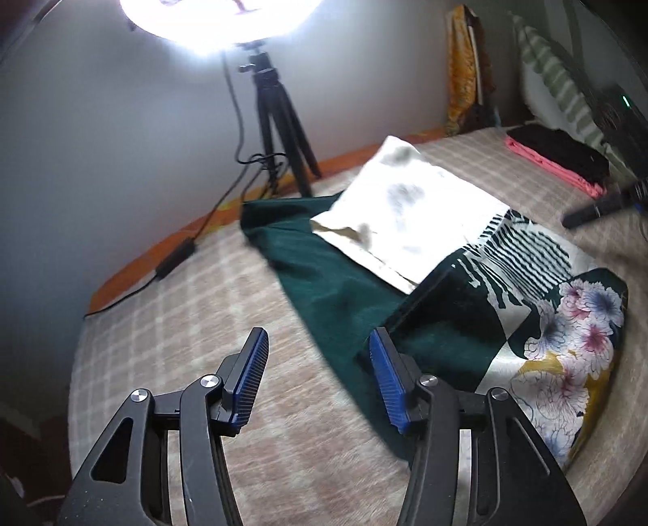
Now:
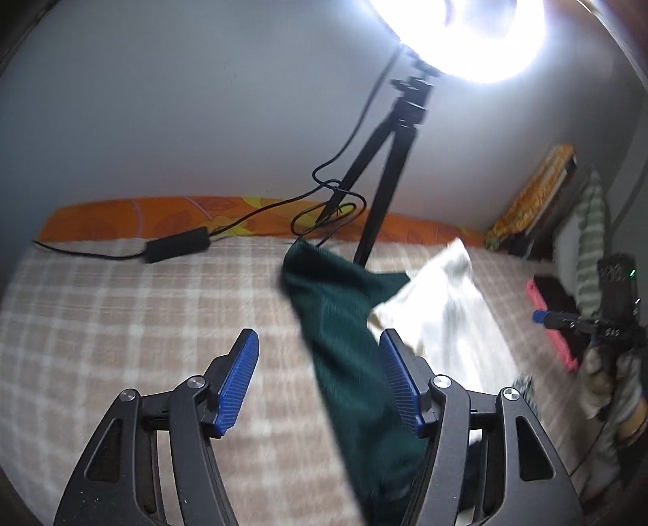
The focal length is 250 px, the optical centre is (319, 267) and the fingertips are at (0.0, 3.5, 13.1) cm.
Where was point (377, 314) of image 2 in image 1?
[317, 220]
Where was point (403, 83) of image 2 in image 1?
[246, 65]
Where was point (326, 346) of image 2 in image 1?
[284, 260]
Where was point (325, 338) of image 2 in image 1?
[282, 255]
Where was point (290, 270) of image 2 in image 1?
[245, 227]
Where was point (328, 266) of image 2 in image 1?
[268, 210]
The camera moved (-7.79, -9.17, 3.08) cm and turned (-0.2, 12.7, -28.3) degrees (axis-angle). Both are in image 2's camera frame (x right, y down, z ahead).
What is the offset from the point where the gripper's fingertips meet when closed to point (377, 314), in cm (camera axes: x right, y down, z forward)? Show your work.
Match in image 1: (317, 220)
Lens distortion: small
Without the rotation = (317, 220) rotated by (0.2, -12.7, 28.3) degrees = (286, 210)
Parallax in y = 210 − 314 = -104 px
Pixels from centre = 210 − 267 = -57 px
Depth = (focal length × move down − pixels from centre × move ahead) ÷ parallax = (250 × (-9.17) − (-57) × 3.08) ÷ (-104) = (-2292.5 − (-175.56)) ÷ (-104) = -2116.94 ÷ (-104) = 20.4 cm
Right of the camera ≈ 4.9 cm
Down from the camera ≈ 3.9 cm
From the fingertips = (right, down, depth) − fingertips = (4.9, 3.9, 20.4) − (0.0, 3.5, 13.1) = (4.9, 0.4, 7.3) cm
If I closed now, would that point be between the fingertips? no
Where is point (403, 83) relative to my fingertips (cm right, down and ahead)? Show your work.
Match in image 1: (246, 65)
Lens distortion: too large to triangulate
Estimated depth ≈ 16.3 cm
Right of the camera ≈ 7.3 cm
Down from the camera ≈ -15.9 cm
From the fingertips = (right, down, depth) − fingertips = (7.3, -15.9, 16.3) − (0.0, 3.5, 13.1) = (7.3, -19.4, 3.2) cm
If I closed now, would that point be between the fingertips? no
